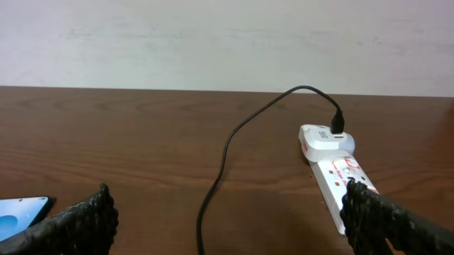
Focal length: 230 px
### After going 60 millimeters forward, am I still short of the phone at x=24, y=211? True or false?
True.

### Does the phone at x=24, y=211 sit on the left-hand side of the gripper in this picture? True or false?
True.

